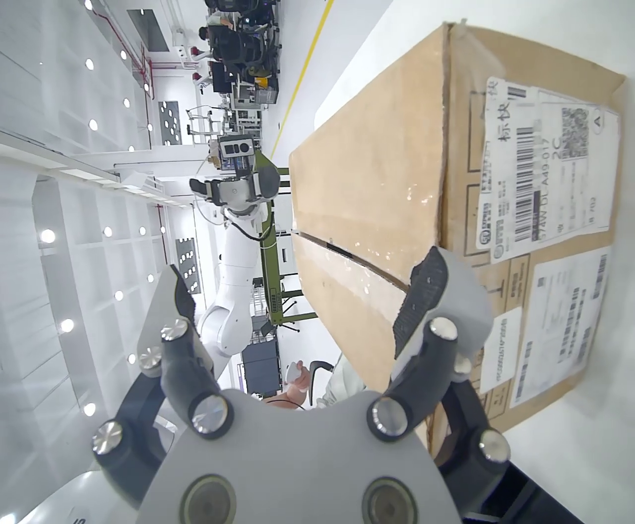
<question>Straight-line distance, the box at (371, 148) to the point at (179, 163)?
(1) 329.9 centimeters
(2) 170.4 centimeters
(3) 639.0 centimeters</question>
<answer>(3)</answer>
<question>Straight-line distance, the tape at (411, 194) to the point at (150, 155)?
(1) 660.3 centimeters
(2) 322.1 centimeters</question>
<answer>(1)</answer>
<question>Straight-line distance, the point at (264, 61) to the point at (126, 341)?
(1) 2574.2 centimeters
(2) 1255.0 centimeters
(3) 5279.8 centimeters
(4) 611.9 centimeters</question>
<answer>(4)</answer>
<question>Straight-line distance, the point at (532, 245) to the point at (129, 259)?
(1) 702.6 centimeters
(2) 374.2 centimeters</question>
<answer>(1)</answer>
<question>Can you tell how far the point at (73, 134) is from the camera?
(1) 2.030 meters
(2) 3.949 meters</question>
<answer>(2)</answer>
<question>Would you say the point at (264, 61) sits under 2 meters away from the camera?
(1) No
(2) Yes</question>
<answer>(1)</answer>
